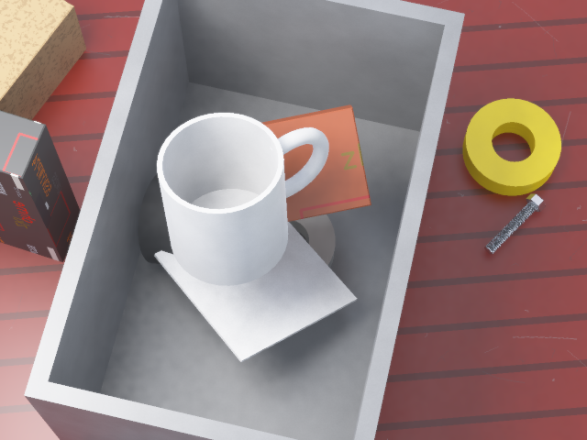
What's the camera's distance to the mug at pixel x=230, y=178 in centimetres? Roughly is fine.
The mug at pixel x=230, y=178 sits about 86 cm away.
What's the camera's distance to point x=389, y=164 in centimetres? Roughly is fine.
Point x=389, y=164 sits about 101 cm away.
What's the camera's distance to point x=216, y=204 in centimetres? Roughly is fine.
Point x=216, y=204 sits about 86 cm away.
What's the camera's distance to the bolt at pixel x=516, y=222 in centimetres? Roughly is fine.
The bolt at pixel x=516, y=222 sits about 99 cm away.
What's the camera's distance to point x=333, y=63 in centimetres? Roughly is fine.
Point x=333, y=63 sits about 95 cm away.
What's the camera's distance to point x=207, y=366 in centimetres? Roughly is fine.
Point x=207, y=366 sits about 95 cm away.
